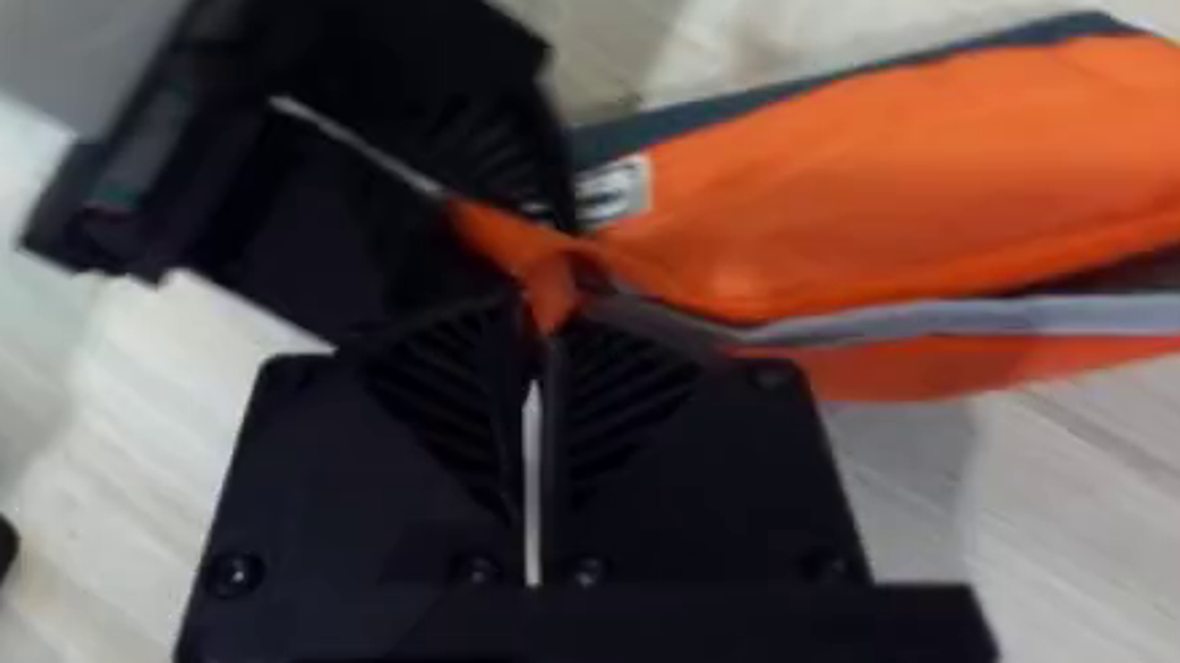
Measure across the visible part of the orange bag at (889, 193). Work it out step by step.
True span ≈ 8.6 cm
Edge pixels: (864, 69), (932, 396)
Span in pixels = √((932 - 864)² + (396 - 69)²) = 334 px
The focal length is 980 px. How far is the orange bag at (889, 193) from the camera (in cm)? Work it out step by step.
Depth = focal length × true span / span in pixels = 980 × 8.6 / 334 = 25.2 cm
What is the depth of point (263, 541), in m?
0.121
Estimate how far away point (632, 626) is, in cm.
10.1
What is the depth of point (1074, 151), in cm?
22.4
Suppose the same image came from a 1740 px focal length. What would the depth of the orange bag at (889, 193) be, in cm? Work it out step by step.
Depth = focal length × true span / span in pixels = 1740 × 8.6 / 334 = 44.8 cm
